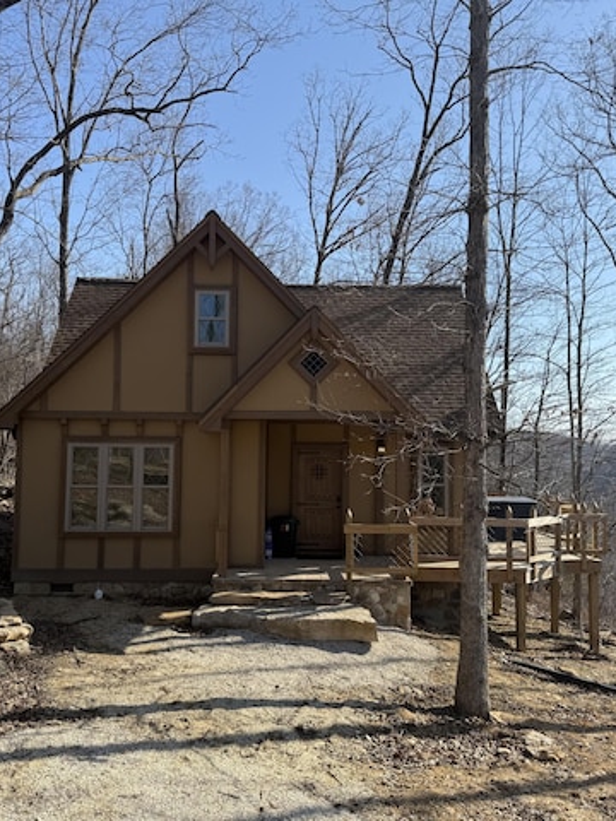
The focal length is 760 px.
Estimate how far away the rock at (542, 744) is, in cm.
700.8
